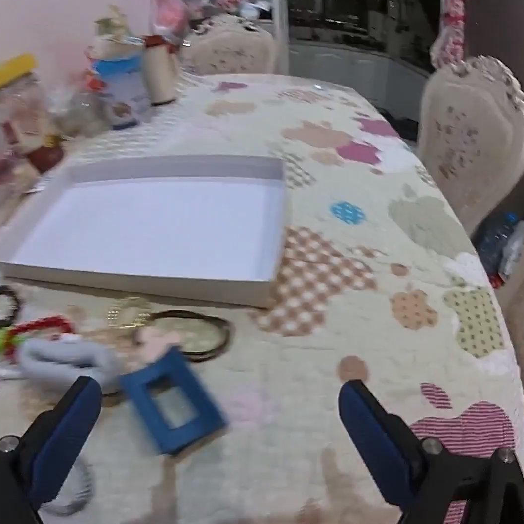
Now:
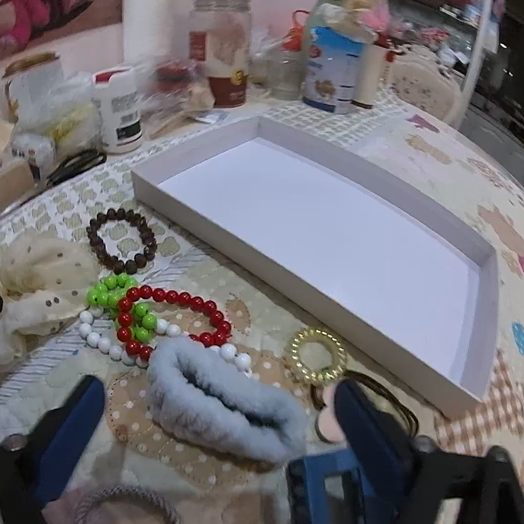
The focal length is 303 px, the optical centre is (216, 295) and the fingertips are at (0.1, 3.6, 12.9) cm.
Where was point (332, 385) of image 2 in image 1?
[146, 328]
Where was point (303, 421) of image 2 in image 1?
[109, 353]
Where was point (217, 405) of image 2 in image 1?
[53, 364]
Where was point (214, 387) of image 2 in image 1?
[49, 356]
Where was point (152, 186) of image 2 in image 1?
[5, 263]
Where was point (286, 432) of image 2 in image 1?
[98, 364]
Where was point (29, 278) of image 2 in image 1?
out of view
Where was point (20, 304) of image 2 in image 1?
out of view
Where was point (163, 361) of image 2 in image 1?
[22, 356]
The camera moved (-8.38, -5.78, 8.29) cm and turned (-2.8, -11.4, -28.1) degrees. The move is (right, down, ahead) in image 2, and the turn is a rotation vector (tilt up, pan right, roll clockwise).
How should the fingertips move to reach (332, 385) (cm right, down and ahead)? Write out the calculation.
In image 1: (146, 328)
Lens distortion: too large to triangulate
Depth: about 17.0 cm
Right of the camera: about 7.1 cm
Down from the camera: about 5.5 cm
Offset = (right, down, depth) - fingertips = (7.1, 5.5, 17.0) - (0.1, 3.6, 12.9) = (7.0, 1.9, 4.1) cm
Between the fingers? no
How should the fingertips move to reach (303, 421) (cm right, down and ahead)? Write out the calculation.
In image 1: (109, 353)
Lens distortion: too large to triangulate
Depth: about 12.4 cm
Right of the camera: about 3.9 cm
Down from the camera: about 5.7 cm
Offset = (right, down, depth) - fingertips = (3.9, 5.7, 12.4) - (0.1, 3.6, 12.9) = (3.8, 2.1, -0.5) cm
Between the fingers? no
